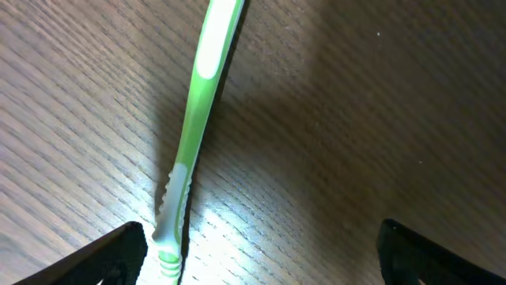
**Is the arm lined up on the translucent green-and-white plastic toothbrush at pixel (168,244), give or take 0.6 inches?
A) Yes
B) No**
B) No

